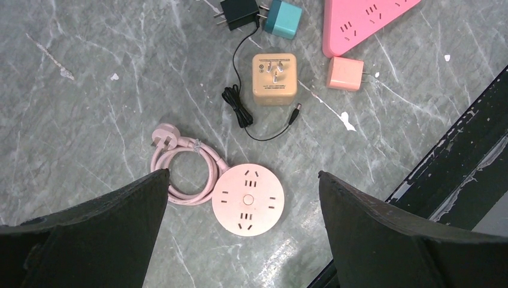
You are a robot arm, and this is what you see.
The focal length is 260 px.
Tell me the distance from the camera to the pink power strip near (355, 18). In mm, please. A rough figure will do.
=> 352 mm
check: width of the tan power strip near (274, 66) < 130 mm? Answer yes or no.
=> Yes
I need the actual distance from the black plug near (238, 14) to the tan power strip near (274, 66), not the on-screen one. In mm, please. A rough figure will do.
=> 103 mm
